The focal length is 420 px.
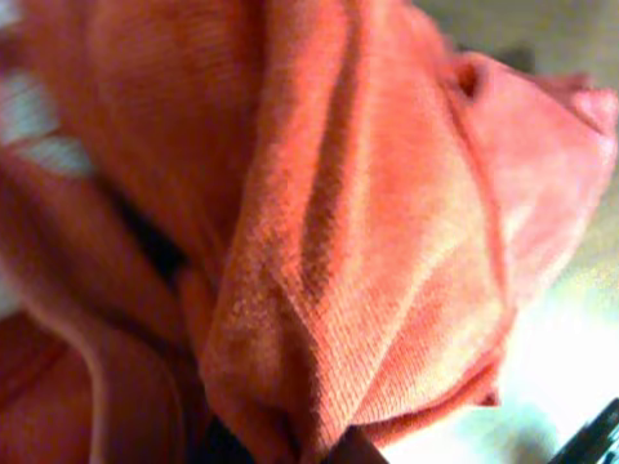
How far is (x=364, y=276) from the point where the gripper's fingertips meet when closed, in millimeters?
30

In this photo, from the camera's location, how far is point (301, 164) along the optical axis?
0.099 meters

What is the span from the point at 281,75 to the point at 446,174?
60mm

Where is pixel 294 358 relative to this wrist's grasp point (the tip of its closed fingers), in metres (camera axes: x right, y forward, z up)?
(0.003, -0.010, 0.008)

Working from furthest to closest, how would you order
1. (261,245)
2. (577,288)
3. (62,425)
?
1. (577,288)
2. (62,425)
3. (261,245)

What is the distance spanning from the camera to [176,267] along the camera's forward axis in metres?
0.125

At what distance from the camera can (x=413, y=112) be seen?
5.08 inches

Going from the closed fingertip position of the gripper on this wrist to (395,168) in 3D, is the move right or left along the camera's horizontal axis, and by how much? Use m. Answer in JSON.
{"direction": "right", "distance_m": 0.029}

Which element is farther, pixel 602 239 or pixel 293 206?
pixel 602 239

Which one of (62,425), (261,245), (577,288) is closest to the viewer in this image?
(261,245)

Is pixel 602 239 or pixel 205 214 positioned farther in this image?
pixel 602 239

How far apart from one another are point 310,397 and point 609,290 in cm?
53.3

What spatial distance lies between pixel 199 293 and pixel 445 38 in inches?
7.57

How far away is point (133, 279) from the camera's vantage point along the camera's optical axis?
121 millimetres

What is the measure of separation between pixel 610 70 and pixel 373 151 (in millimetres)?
360

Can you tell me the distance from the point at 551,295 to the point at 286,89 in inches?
14.66

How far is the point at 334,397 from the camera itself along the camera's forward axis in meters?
0.083

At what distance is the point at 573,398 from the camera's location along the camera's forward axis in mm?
494

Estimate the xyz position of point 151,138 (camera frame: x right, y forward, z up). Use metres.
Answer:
(-0.047, 0.122, 0.028)

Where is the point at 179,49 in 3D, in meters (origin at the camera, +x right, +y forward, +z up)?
(-0.038, 0.120, 0.053)

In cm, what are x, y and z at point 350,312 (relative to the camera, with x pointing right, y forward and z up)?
(0.9, 9.3, -1.8)

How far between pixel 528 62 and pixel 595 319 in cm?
33.3

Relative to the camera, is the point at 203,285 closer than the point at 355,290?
No

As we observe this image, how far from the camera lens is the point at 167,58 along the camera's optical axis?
0.395 feet

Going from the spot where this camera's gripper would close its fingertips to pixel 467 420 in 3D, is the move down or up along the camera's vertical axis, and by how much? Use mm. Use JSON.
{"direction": "down", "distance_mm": 118}

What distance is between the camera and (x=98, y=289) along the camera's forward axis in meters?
0.120

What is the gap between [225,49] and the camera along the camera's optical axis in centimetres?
12.1
